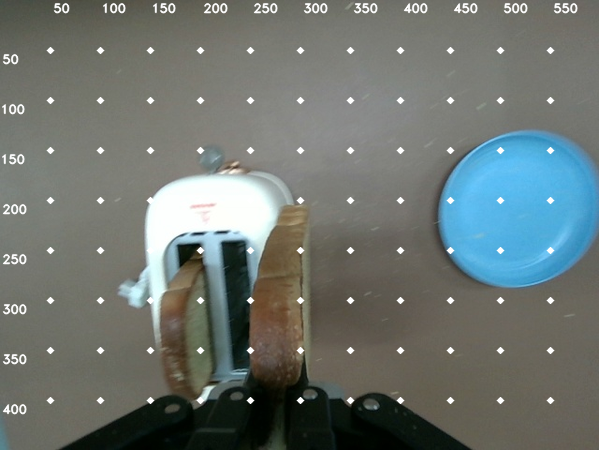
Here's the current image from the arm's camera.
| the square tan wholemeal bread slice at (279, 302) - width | 1.9 centimetres |
